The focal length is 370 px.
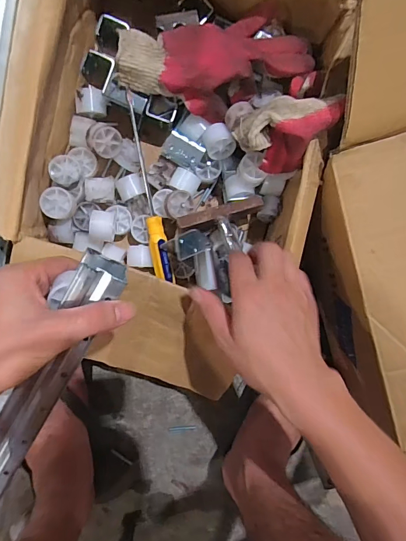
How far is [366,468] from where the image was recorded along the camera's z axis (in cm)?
27.7

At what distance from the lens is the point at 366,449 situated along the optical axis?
282mm

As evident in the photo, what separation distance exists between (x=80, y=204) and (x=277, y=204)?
0.239 meters

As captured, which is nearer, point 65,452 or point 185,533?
point 65,452

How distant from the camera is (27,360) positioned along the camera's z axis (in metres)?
0.241

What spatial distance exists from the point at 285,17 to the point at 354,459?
0.468m

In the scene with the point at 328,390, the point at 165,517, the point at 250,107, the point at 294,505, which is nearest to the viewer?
the point at 328,390

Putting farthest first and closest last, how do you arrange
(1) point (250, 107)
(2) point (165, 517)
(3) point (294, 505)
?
(2) point (165, 517) > (1) point (250, 107) > (3) point (294, 505)

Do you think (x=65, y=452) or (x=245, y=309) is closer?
(x=245, y=309)

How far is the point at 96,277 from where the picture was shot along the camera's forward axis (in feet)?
0.886

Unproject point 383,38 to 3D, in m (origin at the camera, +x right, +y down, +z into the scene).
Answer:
(0.172, -0.222, 0.354)

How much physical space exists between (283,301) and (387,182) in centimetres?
16.2

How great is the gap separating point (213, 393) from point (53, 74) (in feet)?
1.278

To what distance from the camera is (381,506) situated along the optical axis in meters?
0.269

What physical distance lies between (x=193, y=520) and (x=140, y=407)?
191 millimetres

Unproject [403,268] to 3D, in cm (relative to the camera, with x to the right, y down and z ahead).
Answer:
(19.6, -0.2, 36.2)

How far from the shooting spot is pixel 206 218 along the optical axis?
1.404 ft

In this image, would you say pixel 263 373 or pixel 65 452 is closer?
pixel 263 373

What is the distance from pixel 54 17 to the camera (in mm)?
327

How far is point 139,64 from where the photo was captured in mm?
391

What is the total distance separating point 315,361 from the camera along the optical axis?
0.299 meters

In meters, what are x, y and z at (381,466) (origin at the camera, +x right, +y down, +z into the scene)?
(0.133, 0.146, 0.278)

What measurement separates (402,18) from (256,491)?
489mm
